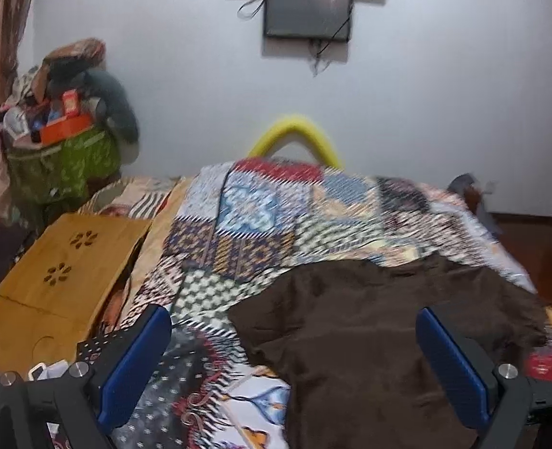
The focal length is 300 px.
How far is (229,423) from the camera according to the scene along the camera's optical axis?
0.855ft

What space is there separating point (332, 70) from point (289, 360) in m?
1.350

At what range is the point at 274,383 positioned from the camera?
0.300 m

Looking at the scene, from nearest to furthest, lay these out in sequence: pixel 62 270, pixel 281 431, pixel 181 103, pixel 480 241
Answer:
pixel 281 431 < pixel 62 270 < pixel 480 241 < pixel 181 103

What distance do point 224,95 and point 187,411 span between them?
1.403 meters

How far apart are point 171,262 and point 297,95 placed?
1125 millimetres

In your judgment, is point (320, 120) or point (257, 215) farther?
point (320, 120)

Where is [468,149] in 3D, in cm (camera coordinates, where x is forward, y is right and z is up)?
(142.2, 111.3, 44.0)

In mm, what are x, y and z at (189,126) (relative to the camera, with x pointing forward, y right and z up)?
(1467, -464, 515)

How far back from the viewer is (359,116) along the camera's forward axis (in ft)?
4.575

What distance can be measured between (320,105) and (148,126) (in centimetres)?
93.3

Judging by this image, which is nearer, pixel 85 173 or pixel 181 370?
pixel 181 370

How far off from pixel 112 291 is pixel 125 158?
129.8 cm

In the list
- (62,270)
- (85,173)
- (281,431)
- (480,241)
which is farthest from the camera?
(85,173)

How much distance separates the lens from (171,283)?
50.4cm

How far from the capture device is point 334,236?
595 mm

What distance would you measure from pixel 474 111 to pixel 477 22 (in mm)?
526

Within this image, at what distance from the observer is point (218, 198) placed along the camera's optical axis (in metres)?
0.696

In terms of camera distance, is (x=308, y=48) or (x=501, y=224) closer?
(x=308, y=48)

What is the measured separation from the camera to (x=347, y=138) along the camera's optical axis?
4.793 ft

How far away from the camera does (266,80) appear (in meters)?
1.330

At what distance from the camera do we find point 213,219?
662mm

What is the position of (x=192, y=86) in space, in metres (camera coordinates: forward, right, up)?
(1.351, -0.432, 0.699)
